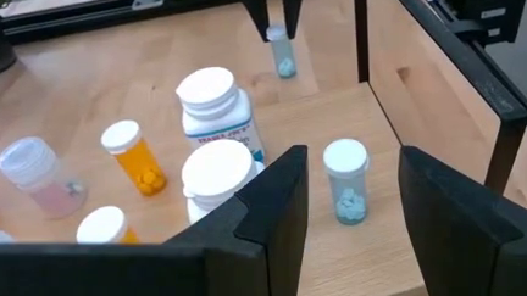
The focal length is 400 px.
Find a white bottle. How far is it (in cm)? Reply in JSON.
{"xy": [216, 102], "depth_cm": 26.4}
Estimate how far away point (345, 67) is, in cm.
48.2
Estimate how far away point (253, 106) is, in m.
0.45
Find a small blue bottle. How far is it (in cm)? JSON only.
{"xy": [276, 33], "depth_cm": 44.5}
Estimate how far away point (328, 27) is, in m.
0.56
